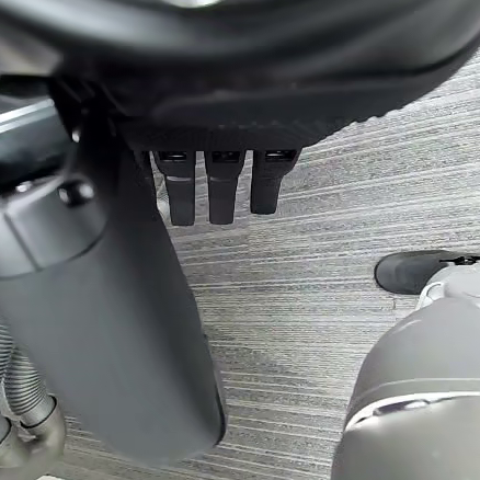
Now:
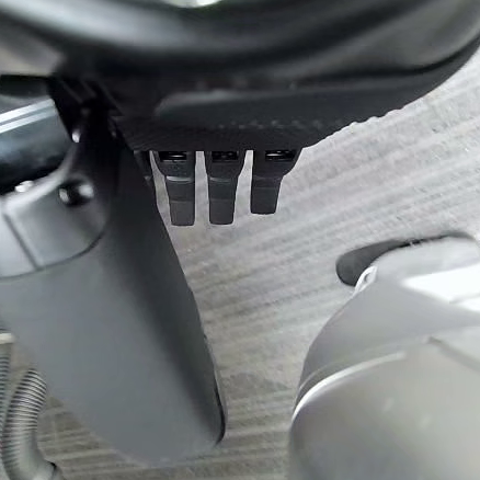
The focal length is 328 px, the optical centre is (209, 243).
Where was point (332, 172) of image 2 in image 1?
[398, 168]
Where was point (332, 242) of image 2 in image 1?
[377, 242]
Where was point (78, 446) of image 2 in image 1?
hidden
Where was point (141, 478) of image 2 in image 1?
hidden
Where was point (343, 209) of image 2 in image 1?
[399, 211]
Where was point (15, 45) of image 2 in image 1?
on the gripper
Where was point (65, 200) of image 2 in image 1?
on the gripper
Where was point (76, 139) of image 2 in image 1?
on the gripper
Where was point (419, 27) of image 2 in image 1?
on the gripper
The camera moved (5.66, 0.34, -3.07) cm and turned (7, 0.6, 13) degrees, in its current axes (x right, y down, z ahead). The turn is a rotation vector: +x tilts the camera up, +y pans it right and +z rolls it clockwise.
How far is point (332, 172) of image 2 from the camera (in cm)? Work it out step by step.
Same point in image 1: (398, 168)
Lens distortion: small
Without the rotation = (398, 168) rotated by (-7, -0.6, -13) degrees = (372, 171)
Disparity in x = 372 - 332 = 40 px
Pixels from centre = 372 - 209 = 163 px
Depth = (focal length * move right - pixels from centre * move ahead) / disparity = (328 * 5.66 - 163 * (-3.07)) / 40 = (1856.48 - (-500.41)) / 40 = 2356.89 / 40 = 58.9 cm
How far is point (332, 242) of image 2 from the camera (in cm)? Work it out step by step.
Same point in image 1: (377, 242)
Lens distortion: small
Without the rotation = (377, 242) rotated by (-7, -0.6, -13) degrees = (373, 244)
Disparity in x = 373 - 332 = 41 px
Pixels from centre = 373 - 209 = 164 px
Depth = (focal length * move right - pixels from centre * move ahead) / disparity = (328 * 5.66 - 164 * (-3.07)) / 41 = (1856.48 - (-503.48)) / 41 = 2359.96 / 41 = 57.6 cm
